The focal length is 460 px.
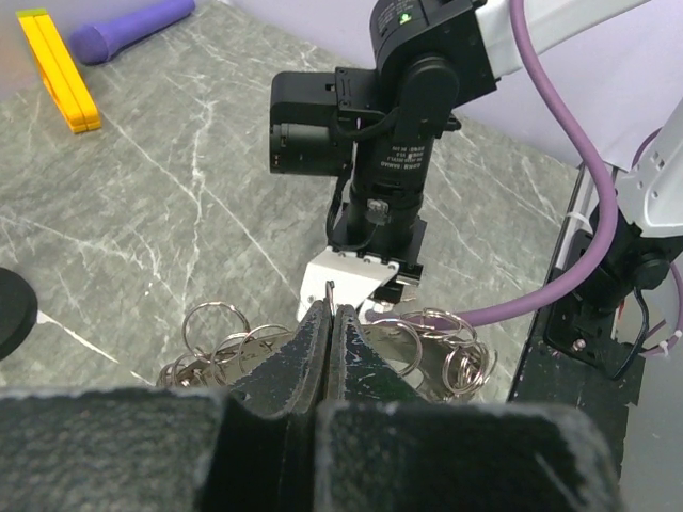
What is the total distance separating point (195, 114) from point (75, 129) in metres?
0.15

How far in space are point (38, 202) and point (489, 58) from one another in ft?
1.59

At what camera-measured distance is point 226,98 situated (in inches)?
26.36

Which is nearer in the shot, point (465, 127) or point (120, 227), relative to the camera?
point (120, 227)

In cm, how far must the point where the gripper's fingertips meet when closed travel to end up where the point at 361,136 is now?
18.4

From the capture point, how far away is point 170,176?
1.841ft

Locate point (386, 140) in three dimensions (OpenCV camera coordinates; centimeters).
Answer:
(3.0, -7.7, 30.8)

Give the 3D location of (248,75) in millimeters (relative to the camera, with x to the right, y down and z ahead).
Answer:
(-143, -278, 712)

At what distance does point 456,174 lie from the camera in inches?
25.64

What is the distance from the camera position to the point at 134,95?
64.0 centimetres

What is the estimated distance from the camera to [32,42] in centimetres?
54.4

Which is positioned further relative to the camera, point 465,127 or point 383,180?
point 465,127

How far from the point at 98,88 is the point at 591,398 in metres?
0.72

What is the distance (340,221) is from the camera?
0.39 metres

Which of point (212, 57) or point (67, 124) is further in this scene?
point (212, 57)

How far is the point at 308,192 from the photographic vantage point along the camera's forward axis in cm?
58.2

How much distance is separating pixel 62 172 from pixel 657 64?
77.1 cm

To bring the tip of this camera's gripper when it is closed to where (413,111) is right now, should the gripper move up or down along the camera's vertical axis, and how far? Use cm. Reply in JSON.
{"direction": "up", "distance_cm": 10.6}

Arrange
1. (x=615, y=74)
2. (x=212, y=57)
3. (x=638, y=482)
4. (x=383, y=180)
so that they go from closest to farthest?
(x=383, y=180), (x=638, y=482), (x=615, y=74), (x=212, y=57)

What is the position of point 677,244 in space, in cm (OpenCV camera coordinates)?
(31.5, -1.1, 41.8)

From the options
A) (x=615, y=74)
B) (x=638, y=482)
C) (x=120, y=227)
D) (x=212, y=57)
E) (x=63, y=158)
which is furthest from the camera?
(x=212, y=57)

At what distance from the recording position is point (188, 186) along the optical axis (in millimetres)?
556

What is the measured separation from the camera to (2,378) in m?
0.39

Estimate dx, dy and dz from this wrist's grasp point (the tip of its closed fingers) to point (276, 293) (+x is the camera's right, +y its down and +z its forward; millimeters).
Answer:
(-66, 21, 337)

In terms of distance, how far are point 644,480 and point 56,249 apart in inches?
24.46

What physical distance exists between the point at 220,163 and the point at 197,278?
177mm

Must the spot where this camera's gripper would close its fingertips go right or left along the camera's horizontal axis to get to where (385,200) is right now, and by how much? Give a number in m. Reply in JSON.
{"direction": "right", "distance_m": 0.035}
